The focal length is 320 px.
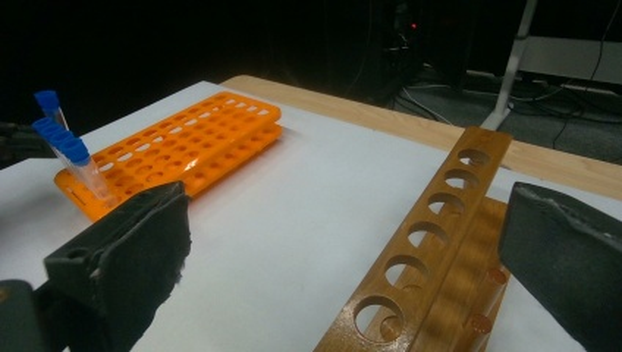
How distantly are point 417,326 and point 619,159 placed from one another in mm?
1646

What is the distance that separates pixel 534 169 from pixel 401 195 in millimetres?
179

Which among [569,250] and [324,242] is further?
[324,242]

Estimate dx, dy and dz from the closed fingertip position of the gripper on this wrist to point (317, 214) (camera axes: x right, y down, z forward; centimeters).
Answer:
(-0.1, 3.4, 21.4)

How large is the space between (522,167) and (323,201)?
0.812 feet

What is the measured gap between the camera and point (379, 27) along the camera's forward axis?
147.4cm

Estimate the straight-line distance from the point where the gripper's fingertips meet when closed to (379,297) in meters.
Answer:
0.076

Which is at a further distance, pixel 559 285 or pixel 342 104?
pixel 342 104

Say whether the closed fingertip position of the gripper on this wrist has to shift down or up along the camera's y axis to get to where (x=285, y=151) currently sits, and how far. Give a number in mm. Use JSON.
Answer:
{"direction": "up", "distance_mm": 38}

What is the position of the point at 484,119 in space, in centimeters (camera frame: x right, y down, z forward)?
(88.6, -28.4, 161.1)

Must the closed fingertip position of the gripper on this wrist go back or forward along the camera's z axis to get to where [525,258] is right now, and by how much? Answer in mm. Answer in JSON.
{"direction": "back", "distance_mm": 35}

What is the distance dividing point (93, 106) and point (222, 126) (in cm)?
86.6

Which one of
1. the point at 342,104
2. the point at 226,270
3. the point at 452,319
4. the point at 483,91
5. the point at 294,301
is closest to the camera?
the point at 452,319

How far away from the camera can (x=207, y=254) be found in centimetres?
30.0

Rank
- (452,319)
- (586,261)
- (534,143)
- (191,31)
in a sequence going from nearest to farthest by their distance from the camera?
(586,261) < (452,319) < (191,31) < (534,143)

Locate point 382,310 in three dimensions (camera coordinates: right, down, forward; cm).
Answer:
(5.1, 9.6, 22.6)

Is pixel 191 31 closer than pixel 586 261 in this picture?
No

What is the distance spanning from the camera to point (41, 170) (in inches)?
17.51

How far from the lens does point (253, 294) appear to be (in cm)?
26.3

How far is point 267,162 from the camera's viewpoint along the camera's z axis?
0.407 metres

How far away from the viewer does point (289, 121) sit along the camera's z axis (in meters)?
0.485

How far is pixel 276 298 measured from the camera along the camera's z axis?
0.845 ft

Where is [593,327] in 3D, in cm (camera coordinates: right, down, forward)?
(5.6, 3.0, 6.3)

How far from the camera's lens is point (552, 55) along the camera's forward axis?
4.381 feet

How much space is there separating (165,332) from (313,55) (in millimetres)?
1557

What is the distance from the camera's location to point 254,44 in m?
1.640

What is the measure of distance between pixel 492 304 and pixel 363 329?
0.090m
